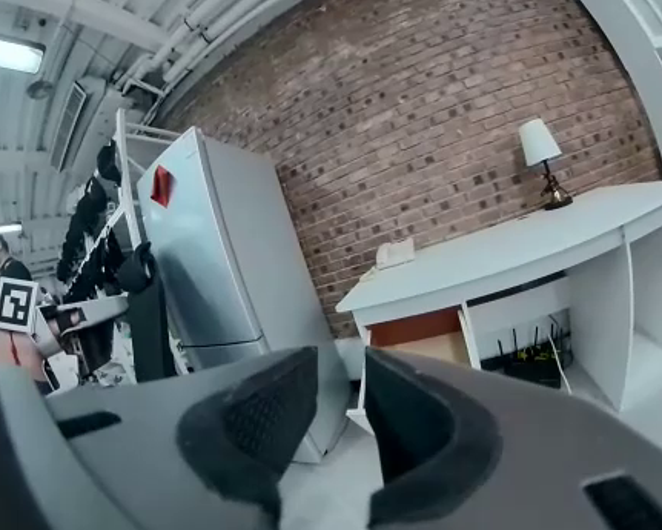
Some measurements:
desk position in the image: column 542, row 238
can see the drawer: Yes
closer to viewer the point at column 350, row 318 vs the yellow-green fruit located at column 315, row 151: Not in the image
